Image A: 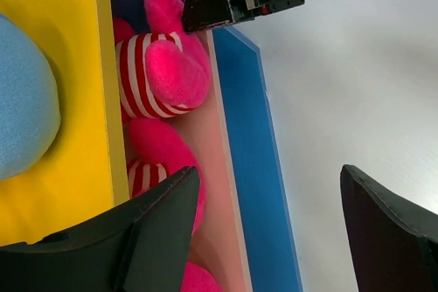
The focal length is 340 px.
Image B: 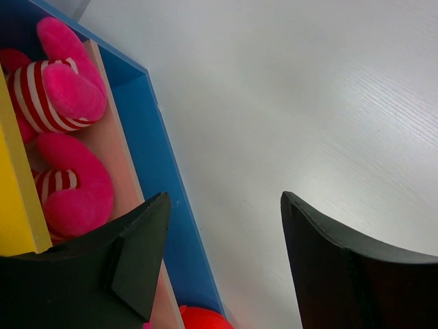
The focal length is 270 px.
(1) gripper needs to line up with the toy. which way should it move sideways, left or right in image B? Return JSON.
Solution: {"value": "left"}
